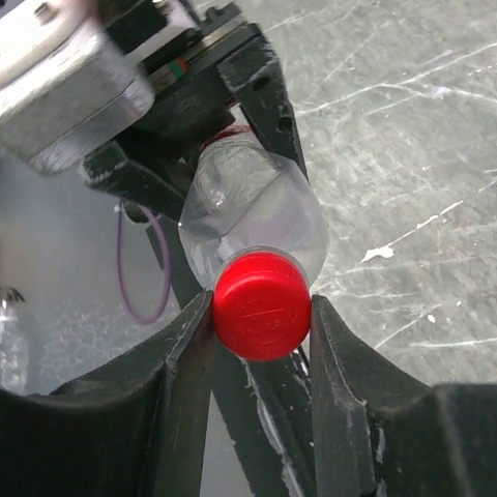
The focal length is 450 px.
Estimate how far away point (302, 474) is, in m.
0.456
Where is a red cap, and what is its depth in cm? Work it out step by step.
Location: (261, 304)
Edges: (261, 252), (261, 359)
Span in the image = 359 - 252 = 107 px
Physical span ≈ 3.3 cm
Depth = focal length · physical span / span in the image = 450 · 3.3 / 107 = 13.9 cm
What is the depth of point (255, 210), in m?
0.182
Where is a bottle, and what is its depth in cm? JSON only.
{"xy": [252, 227], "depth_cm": 17.6}
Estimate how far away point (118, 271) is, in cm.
61.4
